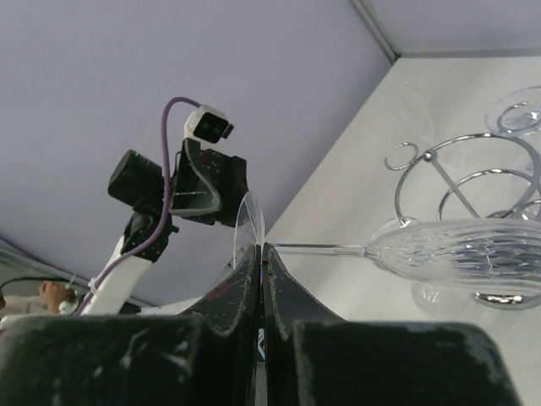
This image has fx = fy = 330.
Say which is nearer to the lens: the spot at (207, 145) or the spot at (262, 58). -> It looks like the spot at (207, 145) is nearer.
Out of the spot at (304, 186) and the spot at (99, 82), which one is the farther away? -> The spot at (304, 186) is the farther one.
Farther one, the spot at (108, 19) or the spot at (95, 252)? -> The spot at (95, 252), by depth.
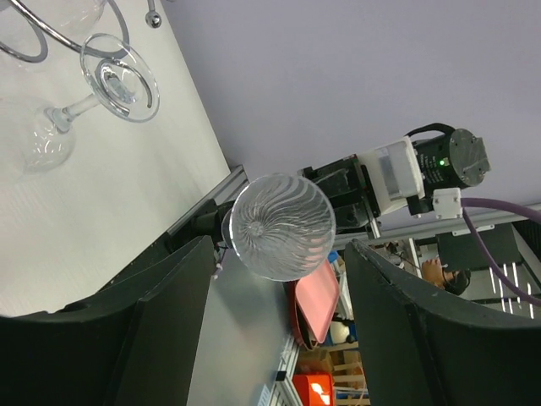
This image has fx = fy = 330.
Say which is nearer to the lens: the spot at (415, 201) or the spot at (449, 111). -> It looks like the spot at (415, 201) is nearer.
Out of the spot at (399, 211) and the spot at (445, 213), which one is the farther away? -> The spot at (399, 211) is the farther one.
